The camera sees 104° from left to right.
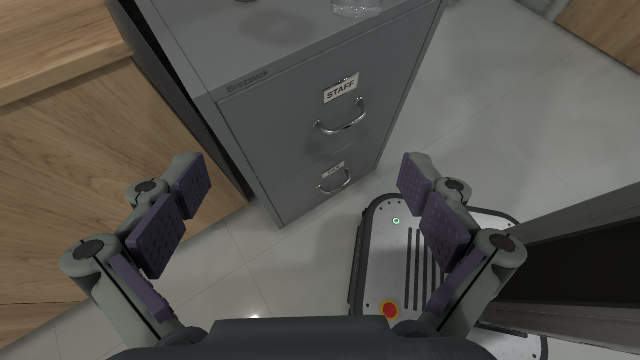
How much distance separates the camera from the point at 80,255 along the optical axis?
7.5cm

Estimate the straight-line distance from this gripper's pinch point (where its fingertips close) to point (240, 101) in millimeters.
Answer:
264

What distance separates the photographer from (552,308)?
41.0cm

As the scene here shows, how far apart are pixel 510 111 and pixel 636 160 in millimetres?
525

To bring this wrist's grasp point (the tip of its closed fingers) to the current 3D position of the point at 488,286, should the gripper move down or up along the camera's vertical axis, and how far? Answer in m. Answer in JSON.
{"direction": "down", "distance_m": 0.040}

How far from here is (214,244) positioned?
93.5 cm

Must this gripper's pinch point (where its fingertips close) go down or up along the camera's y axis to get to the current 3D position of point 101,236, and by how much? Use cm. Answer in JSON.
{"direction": "down", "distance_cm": 2.5}

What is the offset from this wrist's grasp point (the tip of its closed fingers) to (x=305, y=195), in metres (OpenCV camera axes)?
(-0.039, 0.057, 0.676)

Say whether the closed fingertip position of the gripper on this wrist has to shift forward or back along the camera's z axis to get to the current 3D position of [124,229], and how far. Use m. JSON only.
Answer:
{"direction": "back", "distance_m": 0.052}

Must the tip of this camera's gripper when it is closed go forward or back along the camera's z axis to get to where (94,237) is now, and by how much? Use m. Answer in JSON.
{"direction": "back", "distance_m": 0.058}

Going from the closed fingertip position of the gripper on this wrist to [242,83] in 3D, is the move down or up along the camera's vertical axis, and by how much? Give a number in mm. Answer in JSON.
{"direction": "up", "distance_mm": 123}

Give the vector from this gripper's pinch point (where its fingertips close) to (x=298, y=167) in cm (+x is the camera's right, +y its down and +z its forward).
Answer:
(-4.6, -2.5, 48.8)

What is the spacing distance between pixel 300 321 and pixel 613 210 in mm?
504

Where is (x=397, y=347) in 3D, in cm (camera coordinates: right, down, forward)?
(1.4, 3.1, 4.6)

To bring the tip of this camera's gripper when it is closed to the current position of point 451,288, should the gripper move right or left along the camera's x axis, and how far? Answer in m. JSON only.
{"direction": "right", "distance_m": 0.046}

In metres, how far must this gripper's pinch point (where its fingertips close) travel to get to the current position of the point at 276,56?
0.26

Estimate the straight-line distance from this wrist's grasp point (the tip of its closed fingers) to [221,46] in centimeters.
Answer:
30.3

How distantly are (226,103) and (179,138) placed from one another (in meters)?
0.23

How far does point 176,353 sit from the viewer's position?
4.5 cm

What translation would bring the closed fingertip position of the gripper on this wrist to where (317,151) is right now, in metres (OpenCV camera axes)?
(0.002, -0.064, 0.479)
